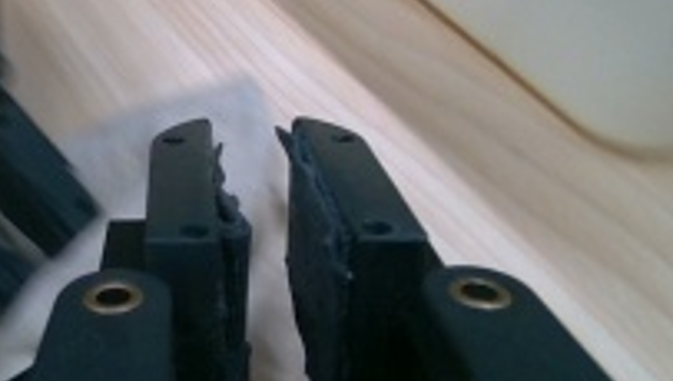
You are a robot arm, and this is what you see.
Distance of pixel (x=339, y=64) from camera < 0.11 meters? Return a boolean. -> false
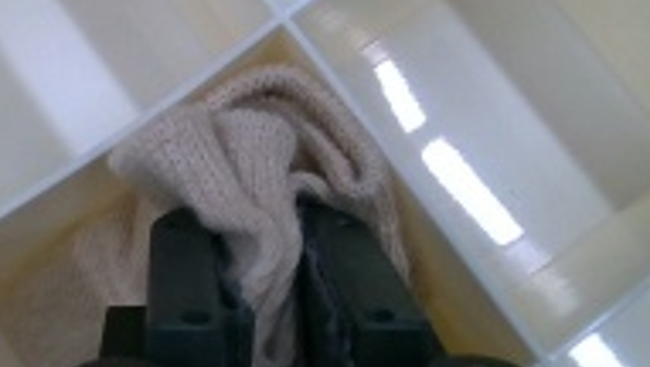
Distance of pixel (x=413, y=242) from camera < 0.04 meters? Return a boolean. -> false
